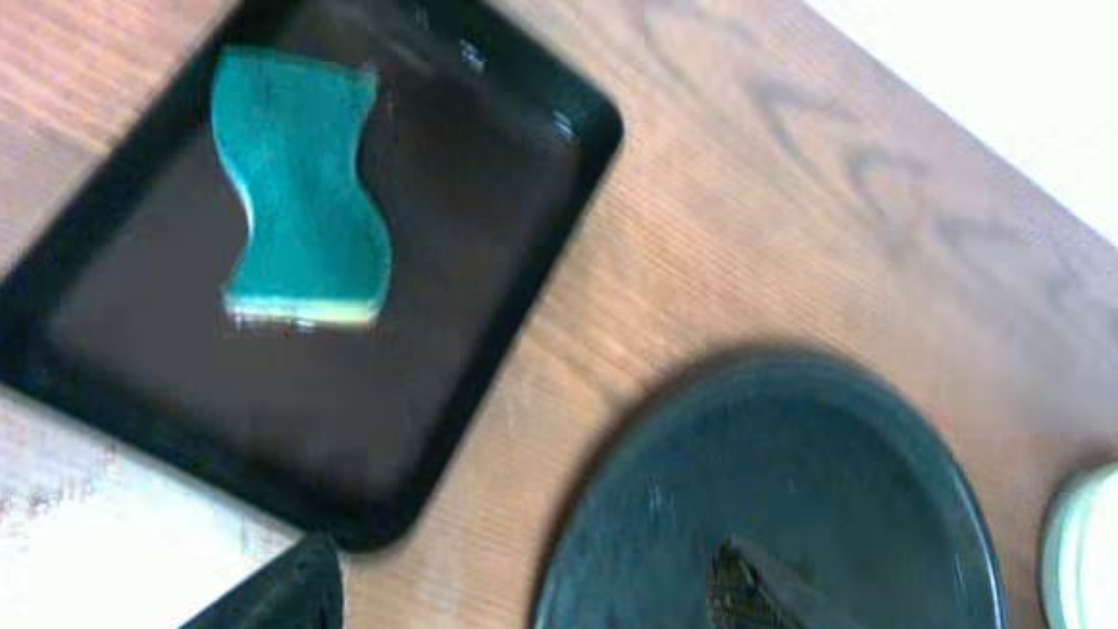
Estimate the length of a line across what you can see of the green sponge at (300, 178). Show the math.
Real size ≈ 12.2 cm
Opposite edges: (292, 56), (310, 323)
Size in pixels = sqrt((310 - 292)^2 + (323 - 56)^2) = 268 px
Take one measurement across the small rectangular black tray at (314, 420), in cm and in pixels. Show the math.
Real size ≈ 18.8 cm
Opposite edges: (131, 135), (510, 339)
Size in pixels = sqrt((510 - 131)^2 + (339 - 135)^2) = 430 px
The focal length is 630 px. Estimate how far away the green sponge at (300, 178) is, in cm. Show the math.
Distance from the camera = focal length * real size / size in pixels = 630 * 12.2 / 268 = 28.7 cm
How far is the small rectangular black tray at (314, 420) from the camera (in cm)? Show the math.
Distance from the camera = focal length * real size / size in pixels = 630 * 18.8 / 430 = 27.5 cm
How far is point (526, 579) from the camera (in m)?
0.33
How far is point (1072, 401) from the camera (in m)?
0.52
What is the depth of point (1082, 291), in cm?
54.7
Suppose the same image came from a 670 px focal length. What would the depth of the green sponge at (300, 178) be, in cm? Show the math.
Distance from the camera = focal length * real size / size in pixels = 670 * 12.2 / 268 = 30.5 cm
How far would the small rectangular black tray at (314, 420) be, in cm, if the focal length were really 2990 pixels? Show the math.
Distance from the camera = focal length * real size / size in pixels = 2990 * 18.8 / 430 = 130.7 cm
